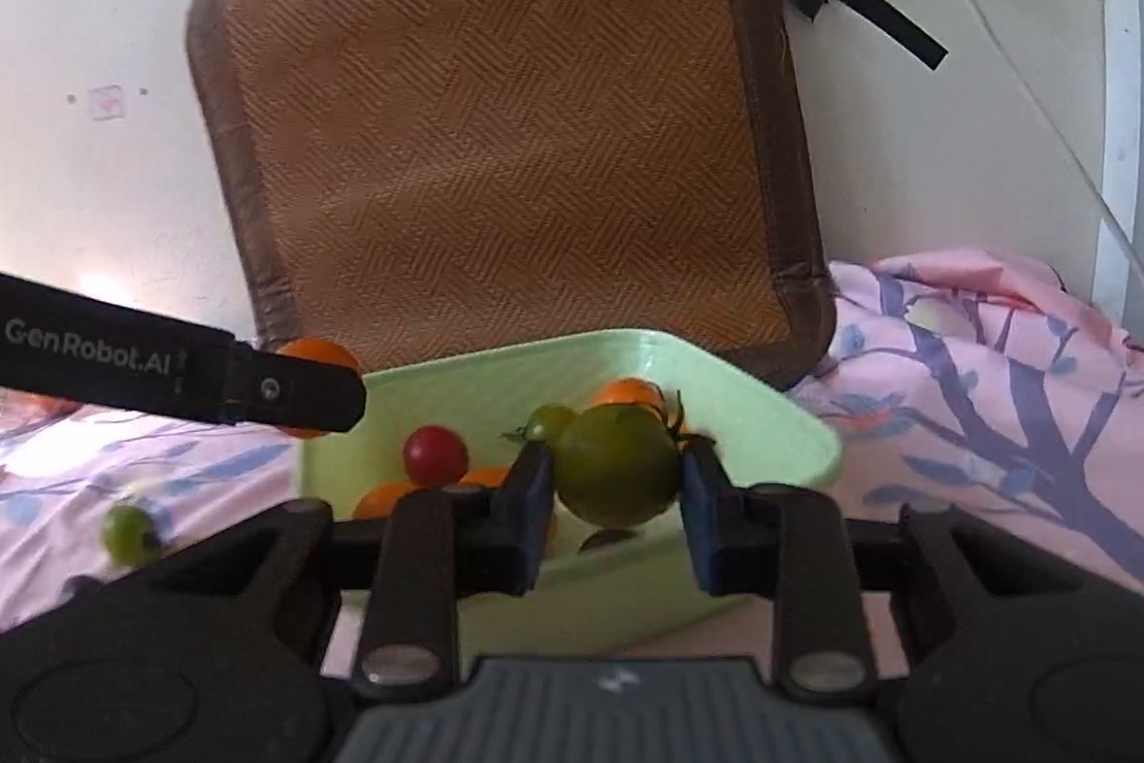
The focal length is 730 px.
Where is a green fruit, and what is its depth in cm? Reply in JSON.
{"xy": [616, 459], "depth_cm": 13.2}
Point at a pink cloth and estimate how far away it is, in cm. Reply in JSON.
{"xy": [971, 384], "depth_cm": 35.6}
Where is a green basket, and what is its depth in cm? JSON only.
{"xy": [605, 599], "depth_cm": 18.9}
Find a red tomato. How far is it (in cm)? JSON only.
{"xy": [433, 454], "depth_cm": 29.5}
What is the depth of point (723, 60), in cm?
41.8
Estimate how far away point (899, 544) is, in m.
0.084
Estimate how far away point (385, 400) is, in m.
0.312
